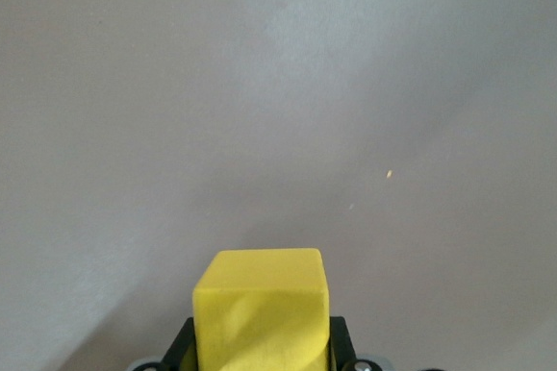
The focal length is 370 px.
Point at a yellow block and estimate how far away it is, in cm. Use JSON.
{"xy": [261, 299], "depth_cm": 13.1}
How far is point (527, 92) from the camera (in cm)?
32.3
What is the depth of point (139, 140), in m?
0.323
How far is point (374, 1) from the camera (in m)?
0.306
